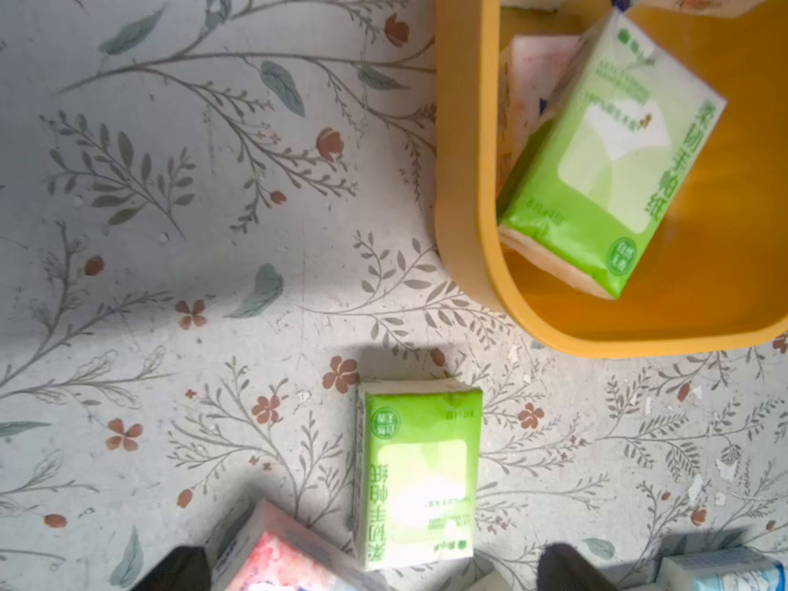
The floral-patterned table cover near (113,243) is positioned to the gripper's left.
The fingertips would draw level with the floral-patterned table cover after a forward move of 9cm.
